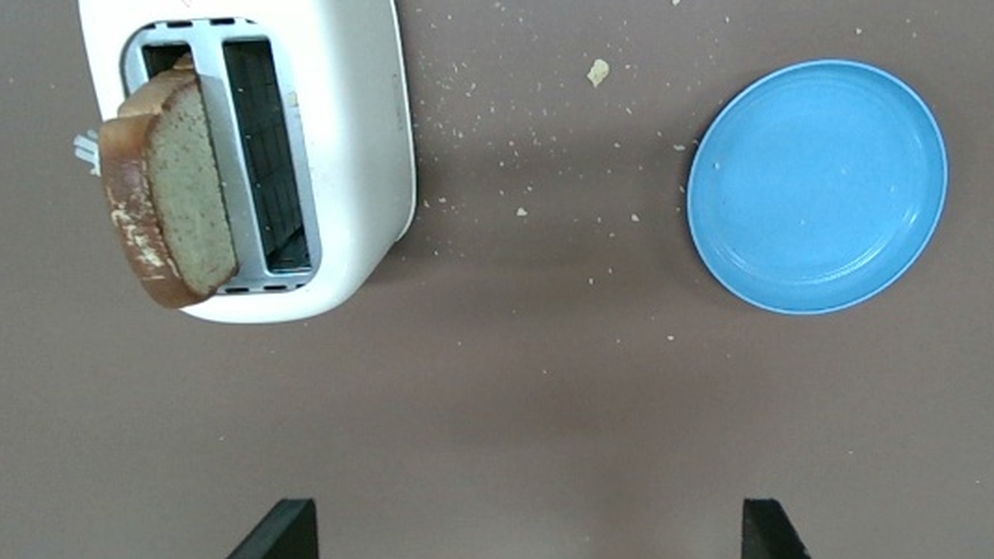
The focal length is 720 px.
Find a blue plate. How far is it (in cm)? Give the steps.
Pixel: (818, 182)
Endpoints: (688, 186), (946, 186)
Size in the image = 946 - 688 = 258 px
Physical size ≈ 19.9 cm
Distance from the camera = focal length × physical size / size in the image = 720 × 19.9 / 258 = 55.5 cm
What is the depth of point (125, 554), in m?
0.664
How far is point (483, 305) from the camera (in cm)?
59.2
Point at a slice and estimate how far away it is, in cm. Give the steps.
Pixel: (160, 179)
Endpoints: (142, 88), (187, 305)
Size in the image = √((187 - 142)² + (305 - 88)²) = 222 px
Physical size ≈ 10.7 cm
Distance from the camera = focal length × physical size / size in the image = 720 × 10.7 / 222 = 34.7 cm
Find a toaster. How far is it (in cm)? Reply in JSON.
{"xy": [277, 2], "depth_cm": 36.2}
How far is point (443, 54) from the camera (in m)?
0.526
